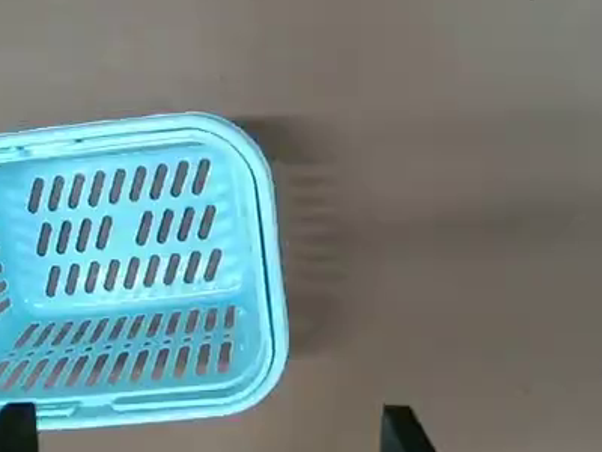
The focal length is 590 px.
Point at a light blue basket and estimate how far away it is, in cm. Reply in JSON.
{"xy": [85, 270], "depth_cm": 62.7}
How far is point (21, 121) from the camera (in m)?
0.59
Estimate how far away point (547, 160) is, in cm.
57.9
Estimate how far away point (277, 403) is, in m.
0.66
